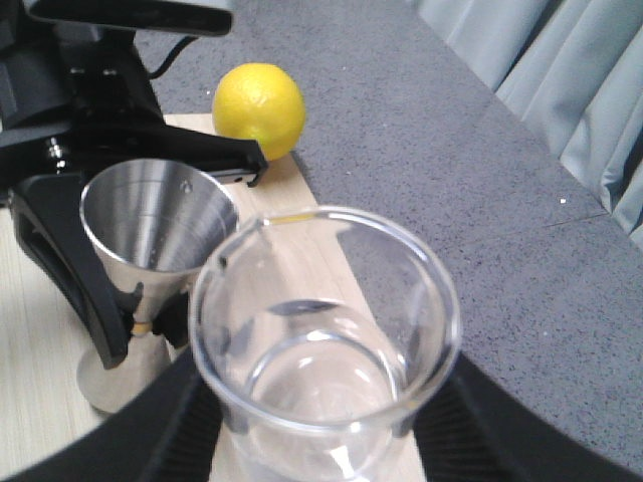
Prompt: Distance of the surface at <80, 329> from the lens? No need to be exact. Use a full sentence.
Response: The distance from the camera to the surface at <80, 329> is 25 centimetres.

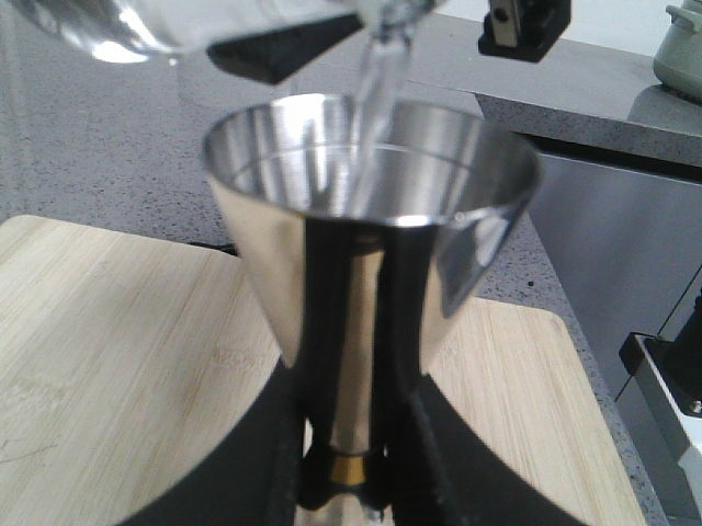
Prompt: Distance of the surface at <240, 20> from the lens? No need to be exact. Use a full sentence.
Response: The distance from the camera to the surface at <240, 20> is 9 centimetres.

